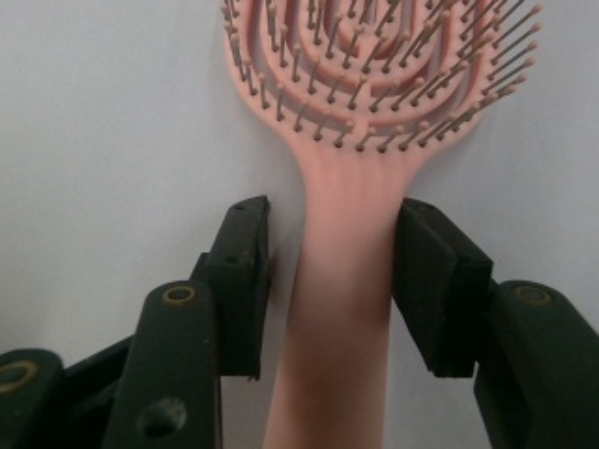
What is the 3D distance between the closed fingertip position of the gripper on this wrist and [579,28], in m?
0.09

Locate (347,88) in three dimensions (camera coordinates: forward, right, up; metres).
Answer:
(0.093, 0.011, 0.031)

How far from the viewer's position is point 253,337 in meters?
0.07

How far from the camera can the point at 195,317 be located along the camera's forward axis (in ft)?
0.20

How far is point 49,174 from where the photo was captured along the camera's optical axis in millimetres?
110

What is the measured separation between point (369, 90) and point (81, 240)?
8.6cm

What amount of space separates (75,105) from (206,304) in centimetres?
8.1

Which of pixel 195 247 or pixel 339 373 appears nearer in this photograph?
pixel 339 373

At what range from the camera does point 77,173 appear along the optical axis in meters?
0.11

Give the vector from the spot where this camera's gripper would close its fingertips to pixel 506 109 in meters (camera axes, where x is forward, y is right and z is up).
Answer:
(0.000, 0.050, 0.038)

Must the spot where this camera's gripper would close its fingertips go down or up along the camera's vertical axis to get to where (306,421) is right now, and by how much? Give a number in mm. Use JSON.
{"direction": "down", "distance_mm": 36}

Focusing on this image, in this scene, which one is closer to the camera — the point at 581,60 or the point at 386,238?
the point at 386,238

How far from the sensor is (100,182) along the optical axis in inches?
4.34

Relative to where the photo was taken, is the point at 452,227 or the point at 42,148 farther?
the point at 42,148

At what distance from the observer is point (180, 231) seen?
0.11 m

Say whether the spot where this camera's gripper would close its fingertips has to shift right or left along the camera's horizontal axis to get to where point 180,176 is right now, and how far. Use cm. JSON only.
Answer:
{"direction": "left", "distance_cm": 4.0}

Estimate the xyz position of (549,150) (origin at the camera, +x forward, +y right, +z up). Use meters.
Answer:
(0.113, 0.069, 0.020)

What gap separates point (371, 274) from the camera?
8.9 cm

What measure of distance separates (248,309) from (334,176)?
0.04m

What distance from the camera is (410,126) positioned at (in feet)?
0.31

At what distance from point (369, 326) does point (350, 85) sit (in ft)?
0.18

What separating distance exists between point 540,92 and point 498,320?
0.08m

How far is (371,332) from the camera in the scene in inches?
3.50

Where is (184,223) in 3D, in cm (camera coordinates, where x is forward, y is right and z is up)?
(11.0, -3.2, 0.0)

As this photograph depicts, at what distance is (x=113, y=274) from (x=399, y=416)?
0.287 ft
